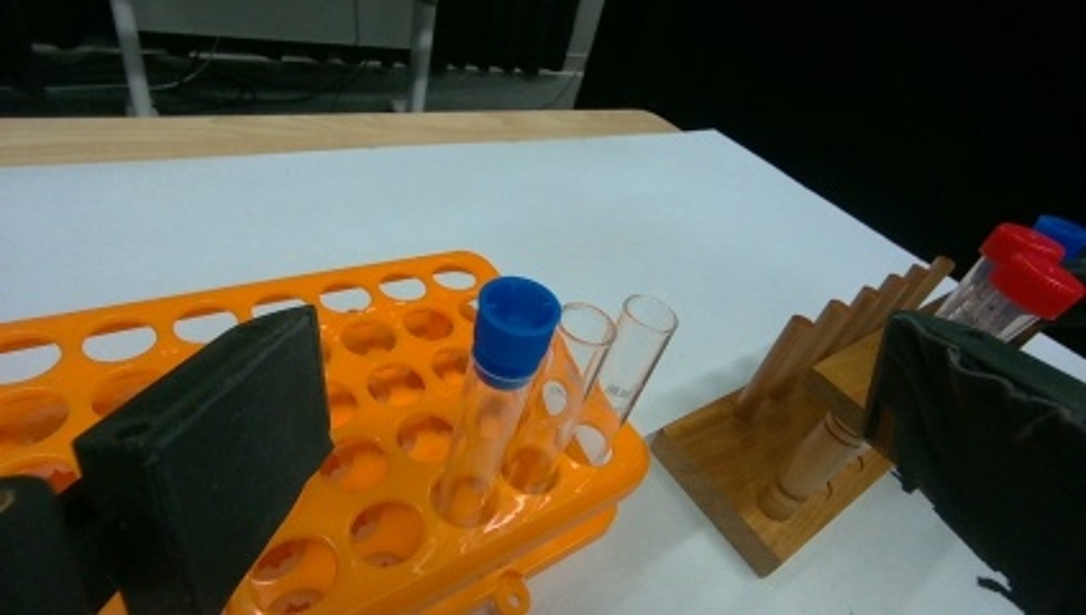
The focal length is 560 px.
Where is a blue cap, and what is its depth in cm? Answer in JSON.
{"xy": [518, 303], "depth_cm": 11.2}
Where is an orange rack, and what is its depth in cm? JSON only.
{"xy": [364, 554], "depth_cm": 13.9}
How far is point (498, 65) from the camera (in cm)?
244.2
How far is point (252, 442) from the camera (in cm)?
6.7
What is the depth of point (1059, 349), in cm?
42.6
